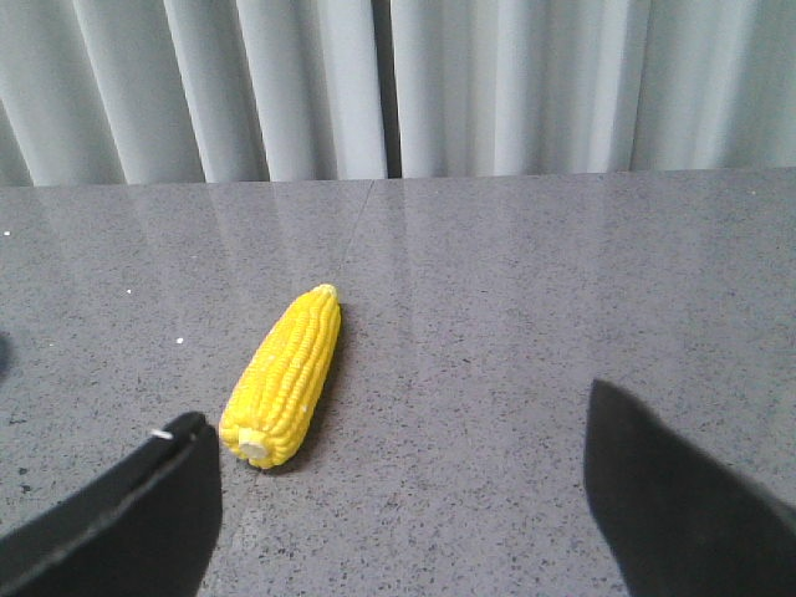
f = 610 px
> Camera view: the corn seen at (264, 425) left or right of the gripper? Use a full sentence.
In the photo, the corn seen at (264, 425) is found to the left of the gripper.
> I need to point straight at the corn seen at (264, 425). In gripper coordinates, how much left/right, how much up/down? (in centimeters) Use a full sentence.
The alignment correction needed for the corn seen at (264, 425) in the end effector's frame is 7.9 cm left and 12.8 cm down.
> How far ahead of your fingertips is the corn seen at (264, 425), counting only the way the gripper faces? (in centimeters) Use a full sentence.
The fingertips would draw even with the corn seen at (264, 425) after a forward move of 20.2 cm.
